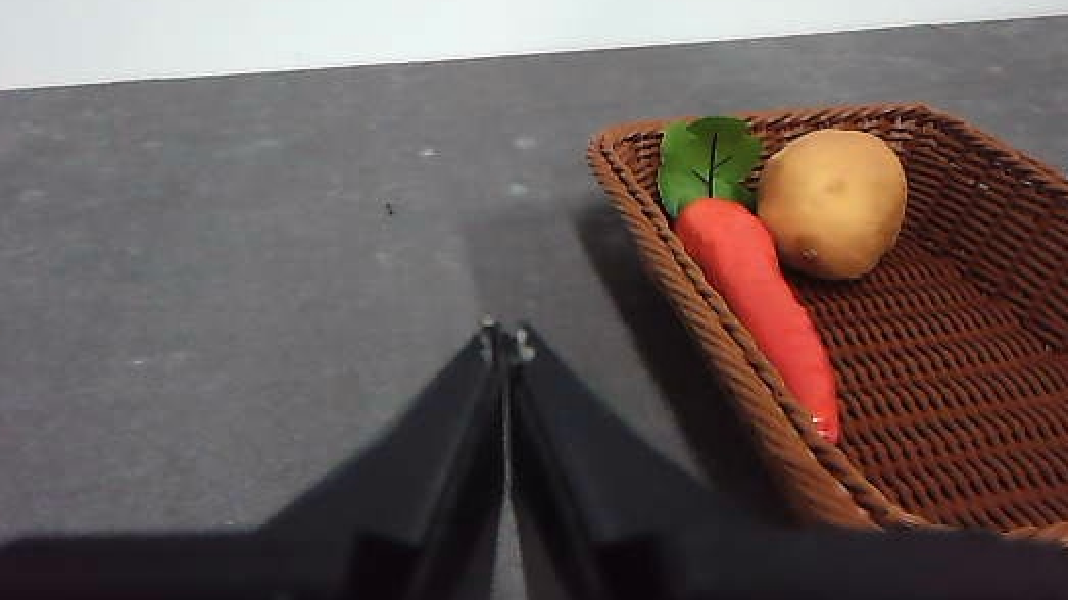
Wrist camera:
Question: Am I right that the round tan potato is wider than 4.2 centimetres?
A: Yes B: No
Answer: A

